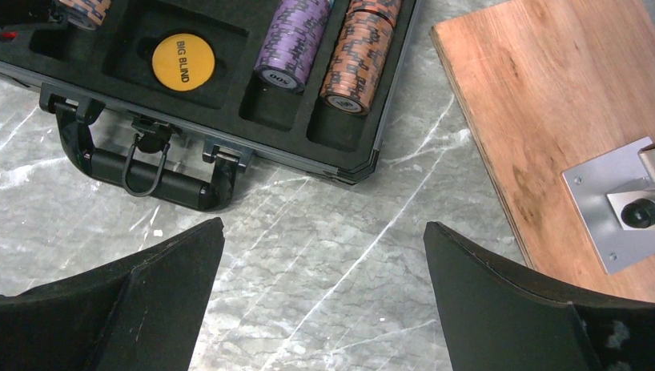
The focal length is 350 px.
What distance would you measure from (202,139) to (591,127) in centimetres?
35.2

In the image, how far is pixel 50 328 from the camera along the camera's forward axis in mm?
62

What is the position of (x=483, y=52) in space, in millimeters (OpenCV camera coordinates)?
(147, -125, 322)

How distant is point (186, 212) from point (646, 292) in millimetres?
415

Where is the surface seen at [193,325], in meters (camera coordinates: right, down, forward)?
(-0.047, 0.049, 0.121)

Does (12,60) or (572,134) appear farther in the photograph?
(572,134)

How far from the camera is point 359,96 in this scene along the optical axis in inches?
9.87

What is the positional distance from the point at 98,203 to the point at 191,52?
0.147m

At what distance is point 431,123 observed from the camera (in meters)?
0.323

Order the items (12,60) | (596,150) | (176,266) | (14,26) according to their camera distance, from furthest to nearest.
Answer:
(596,150) > (12,60) > (14,26) > (176,266)

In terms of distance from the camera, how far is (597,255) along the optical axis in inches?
12.02

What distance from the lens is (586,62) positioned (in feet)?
1.080

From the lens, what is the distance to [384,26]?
0.260 m

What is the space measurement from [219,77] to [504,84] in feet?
0.837

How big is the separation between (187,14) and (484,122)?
0.873ft

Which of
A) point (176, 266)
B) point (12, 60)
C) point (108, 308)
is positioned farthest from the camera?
point (12, 60)

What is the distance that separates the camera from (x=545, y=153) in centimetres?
31.4

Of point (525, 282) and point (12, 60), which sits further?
point (12, 60)

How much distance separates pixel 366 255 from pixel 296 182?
8.8 cm

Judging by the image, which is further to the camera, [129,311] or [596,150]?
[596,150]

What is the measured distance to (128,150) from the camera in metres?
0.298

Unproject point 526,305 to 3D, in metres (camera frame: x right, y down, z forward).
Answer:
(0.040, 0.024, 0.069)

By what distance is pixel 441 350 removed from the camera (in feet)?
0.975
